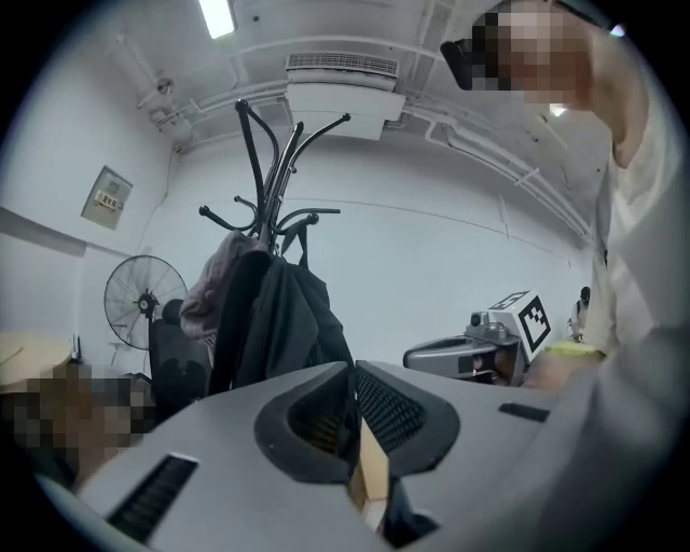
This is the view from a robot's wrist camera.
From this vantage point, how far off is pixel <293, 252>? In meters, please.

1.27 metres

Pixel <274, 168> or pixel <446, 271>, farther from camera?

pixel <446, 271>

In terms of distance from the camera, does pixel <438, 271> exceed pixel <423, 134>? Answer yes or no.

no

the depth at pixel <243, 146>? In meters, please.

1.38 metres

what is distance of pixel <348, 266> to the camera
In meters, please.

1.29 metres

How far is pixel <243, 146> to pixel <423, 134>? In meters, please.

2.19 metres

